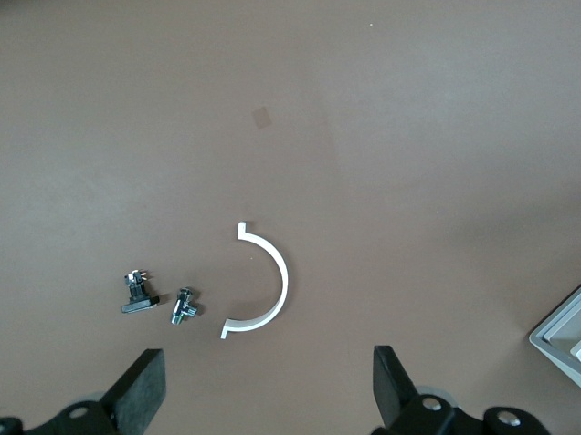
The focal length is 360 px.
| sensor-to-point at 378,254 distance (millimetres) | 571 |
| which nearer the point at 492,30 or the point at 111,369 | point at 492,30 |
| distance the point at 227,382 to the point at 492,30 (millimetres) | 704 |
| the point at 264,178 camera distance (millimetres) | 563 |
